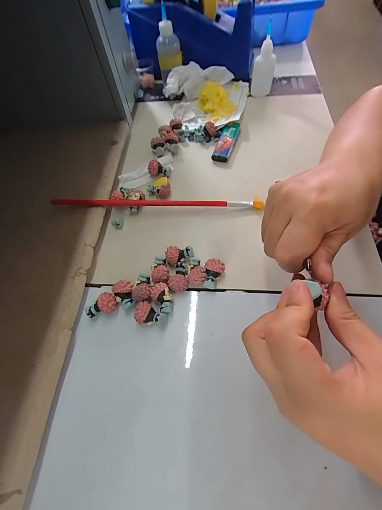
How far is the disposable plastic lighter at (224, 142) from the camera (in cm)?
33.7
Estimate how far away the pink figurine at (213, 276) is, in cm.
23.6
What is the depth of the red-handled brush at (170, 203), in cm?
28.4
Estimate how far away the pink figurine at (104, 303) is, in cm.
22.9
